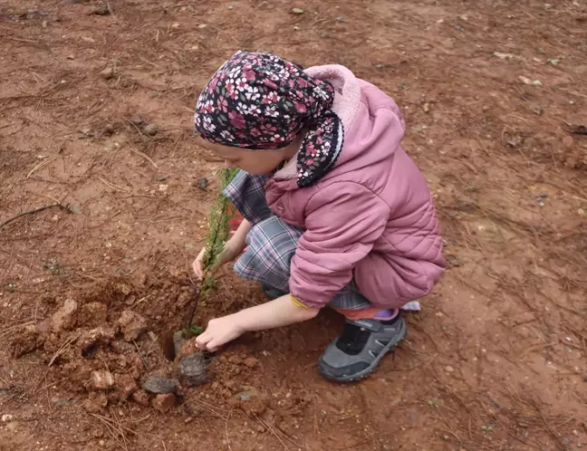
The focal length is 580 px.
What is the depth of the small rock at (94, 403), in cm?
208.0
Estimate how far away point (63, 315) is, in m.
2.283
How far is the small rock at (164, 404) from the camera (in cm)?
211.9
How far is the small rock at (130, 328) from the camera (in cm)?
231.4
